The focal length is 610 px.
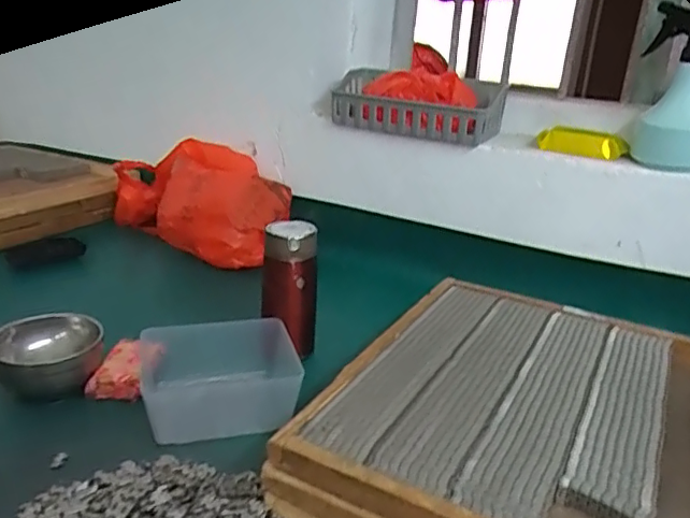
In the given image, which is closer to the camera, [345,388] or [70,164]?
[345,388]

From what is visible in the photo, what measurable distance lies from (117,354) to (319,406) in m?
0.290

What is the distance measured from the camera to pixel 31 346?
67.0cm

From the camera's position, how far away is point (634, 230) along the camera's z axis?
0.828 m

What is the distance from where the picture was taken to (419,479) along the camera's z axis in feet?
1.469

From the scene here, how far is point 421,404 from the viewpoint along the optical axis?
0.532m

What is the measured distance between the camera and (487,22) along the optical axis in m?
1.040

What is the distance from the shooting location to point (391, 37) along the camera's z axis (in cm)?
104.4

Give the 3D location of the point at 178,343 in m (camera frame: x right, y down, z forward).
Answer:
(-0.185, 0.094, 0.681)

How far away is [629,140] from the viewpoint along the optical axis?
86.6cm

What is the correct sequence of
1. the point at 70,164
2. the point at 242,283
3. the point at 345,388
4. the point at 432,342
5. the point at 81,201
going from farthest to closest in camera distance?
the point at 70,164
the point at 81,201
the point at 242,283
the point at 432,342
the point at 345,388

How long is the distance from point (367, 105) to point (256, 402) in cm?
52.2

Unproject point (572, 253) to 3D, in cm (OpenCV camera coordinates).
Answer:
(32.8, -0.9, 88.1)

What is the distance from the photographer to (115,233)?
106.4 cm

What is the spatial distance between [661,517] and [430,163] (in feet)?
2.030

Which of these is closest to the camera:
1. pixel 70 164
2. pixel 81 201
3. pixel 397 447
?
pixel 397 447

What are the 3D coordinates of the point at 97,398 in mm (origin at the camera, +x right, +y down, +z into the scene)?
(-264, 148, 649)

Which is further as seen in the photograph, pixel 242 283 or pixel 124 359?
pixel 242 283

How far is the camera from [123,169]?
1142 millimetres

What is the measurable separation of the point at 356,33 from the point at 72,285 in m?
0.627

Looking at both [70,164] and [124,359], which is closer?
[124,359]

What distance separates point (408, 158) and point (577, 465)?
0.604 metres

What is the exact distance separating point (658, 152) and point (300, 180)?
1.884 feet
